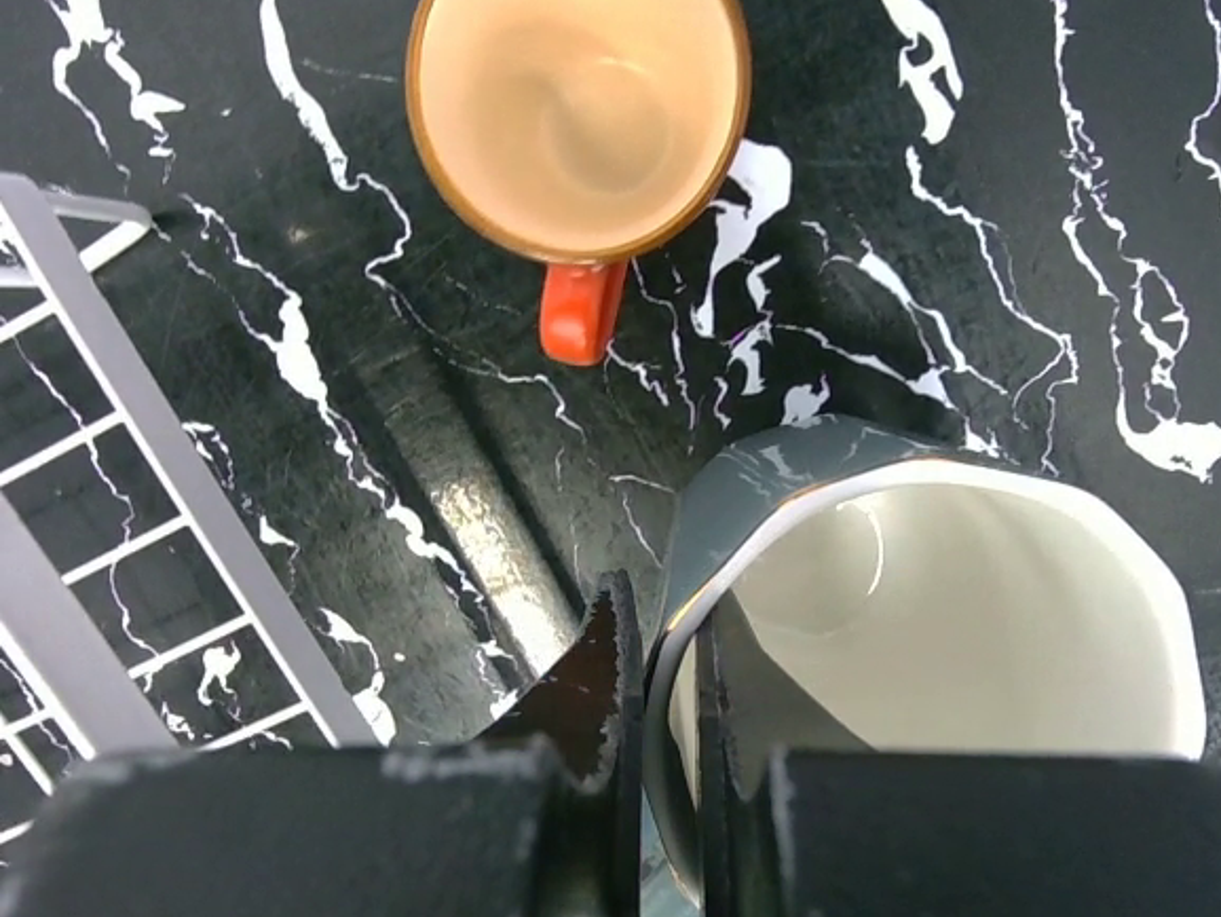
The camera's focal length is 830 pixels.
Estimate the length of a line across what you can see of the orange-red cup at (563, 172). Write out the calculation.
True span ≈ 5.7 cm
Opposite edges: (427, 172), (725, 172)
Apparent span = 725 - 427 = 298 px
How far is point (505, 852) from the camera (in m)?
0.042
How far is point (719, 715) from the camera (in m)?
0.086
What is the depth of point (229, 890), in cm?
3.0
